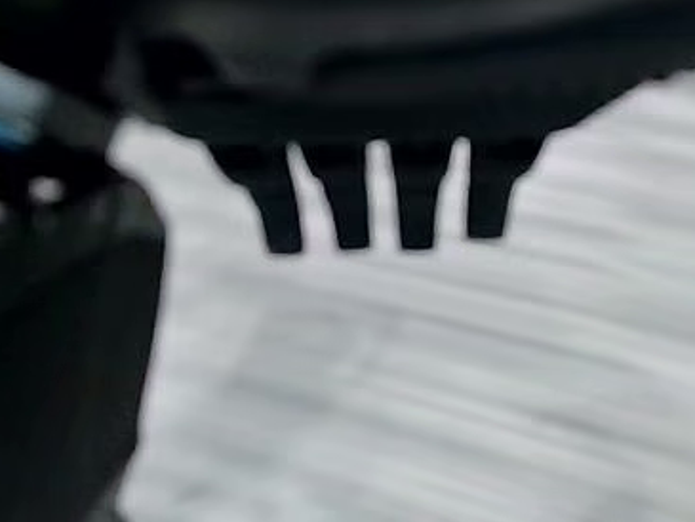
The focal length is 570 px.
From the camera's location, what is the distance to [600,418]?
50.3 centimetres

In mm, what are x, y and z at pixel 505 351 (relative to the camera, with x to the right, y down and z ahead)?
(154, 88, 546)

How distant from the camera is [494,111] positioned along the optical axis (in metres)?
0.07

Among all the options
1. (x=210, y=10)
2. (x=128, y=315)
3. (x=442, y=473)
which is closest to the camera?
(x=210, y=10)

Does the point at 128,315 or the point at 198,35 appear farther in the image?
the point at 128,315

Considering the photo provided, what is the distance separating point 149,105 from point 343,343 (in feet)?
1.79

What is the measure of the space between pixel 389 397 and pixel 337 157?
0.50m

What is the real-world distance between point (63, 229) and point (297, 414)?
1.804 ft

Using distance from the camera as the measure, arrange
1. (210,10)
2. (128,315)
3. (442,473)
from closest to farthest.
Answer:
(210,10) < (128,315) < (442,473)

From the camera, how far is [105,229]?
0.07 m

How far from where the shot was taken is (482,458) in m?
0.53

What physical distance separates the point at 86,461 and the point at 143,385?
1.4 cm

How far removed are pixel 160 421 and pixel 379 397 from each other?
24.0cm

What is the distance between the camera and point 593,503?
0.48 meters

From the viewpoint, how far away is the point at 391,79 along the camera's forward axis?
0.06 m

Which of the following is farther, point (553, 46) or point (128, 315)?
point (128, 315)

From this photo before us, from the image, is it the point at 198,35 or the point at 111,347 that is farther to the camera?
the point at 111,347

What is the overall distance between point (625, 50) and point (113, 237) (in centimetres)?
6.0

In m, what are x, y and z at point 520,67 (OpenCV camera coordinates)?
(0.018, -0.020, 0.058)

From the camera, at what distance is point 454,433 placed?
1.770 ft

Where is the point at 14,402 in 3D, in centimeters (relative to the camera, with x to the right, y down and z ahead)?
(-4.5, 1.9, 8.4)

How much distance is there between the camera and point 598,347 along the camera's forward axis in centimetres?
52.1

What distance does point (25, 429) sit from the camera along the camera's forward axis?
0.09 m
